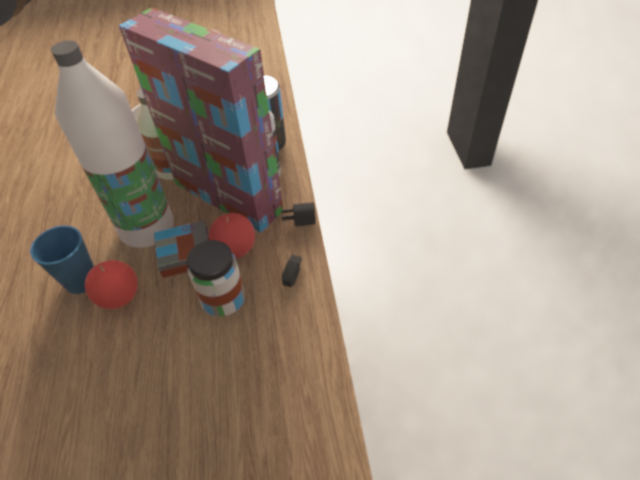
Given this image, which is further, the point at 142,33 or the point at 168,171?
the point at 168,171

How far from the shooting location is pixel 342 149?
2219mm

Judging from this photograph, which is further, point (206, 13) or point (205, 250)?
point (206, 13)

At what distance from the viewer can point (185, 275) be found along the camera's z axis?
76.8 cm

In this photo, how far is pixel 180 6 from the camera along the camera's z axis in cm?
129.1

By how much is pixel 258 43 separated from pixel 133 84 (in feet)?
0.943

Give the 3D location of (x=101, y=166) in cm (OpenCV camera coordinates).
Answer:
(-28.3, -9.5, 67.5)

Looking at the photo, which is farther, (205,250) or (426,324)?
(426,324)

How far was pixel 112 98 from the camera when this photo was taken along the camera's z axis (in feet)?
2.084

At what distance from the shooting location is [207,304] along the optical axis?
27.37 inches

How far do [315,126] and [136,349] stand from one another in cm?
176.9

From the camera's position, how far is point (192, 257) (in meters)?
0.662

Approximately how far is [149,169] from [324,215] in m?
1.279

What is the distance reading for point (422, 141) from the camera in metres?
2.229

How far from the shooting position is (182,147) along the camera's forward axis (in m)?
0.784

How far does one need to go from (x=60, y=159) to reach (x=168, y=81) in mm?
381

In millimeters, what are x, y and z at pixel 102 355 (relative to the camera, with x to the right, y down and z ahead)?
(-288, 153, 691)

